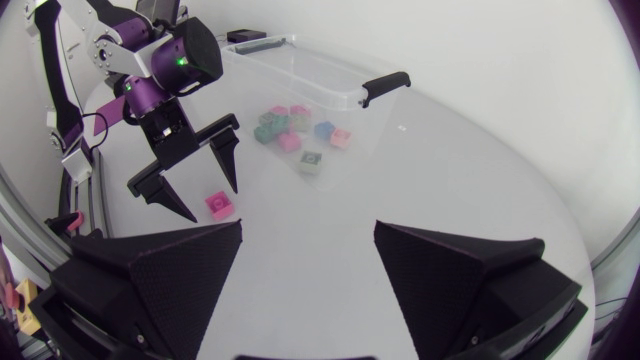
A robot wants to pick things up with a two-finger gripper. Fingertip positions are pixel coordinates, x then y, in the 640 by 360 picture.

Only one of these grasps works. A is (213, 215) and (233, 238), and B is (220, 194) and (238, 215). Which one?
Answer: B

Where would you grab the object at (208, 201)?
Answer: [[206, 218], [236, 200]]

